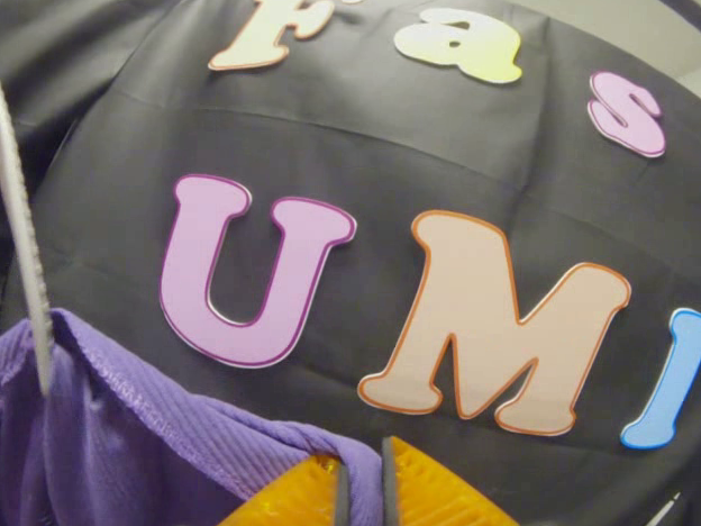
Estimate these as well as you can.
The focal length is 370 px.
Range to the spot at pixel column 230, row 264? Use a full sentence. The image puts the spot at pixel column 230, row 264 at a depth of 44.5 cm.
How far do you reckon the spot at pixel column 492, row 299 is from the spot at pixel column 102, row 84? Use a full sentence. Between the spot at pixel column 492, row 299 and the spot at pixel column 102, row 84, the distance is 80.2 cm.
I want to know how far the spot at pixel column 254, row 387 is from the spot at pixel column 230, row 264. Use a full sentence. The 3D distance between the spot at pixel column 254, row 387 and the spot at pixel column 230, row 264 comes to 18.1 cm.
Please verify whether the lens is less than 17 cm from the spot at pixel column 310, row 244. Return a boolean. false
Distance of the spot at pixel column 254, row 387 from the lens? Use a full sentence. The spot at pixel column 254, row 387 sits 41.9 cm from the camera.
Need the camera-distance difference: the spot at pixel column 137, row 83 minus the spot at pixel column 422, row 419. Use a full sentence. Measured from the camera, the spot at pixel column 137, row 83 sits behind the spot at pixel column 422, row 419 by 11.9 cm.
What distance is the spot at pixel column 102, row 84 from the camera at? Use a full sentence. Measured from the camera, the spot at pixel column 102, row 84 is 48.9 cm away.
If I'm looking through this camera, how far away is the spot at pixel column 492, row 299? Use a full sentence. The camera sees the spot at pixel column 492, row 299 at a depth of 40.6 cm.
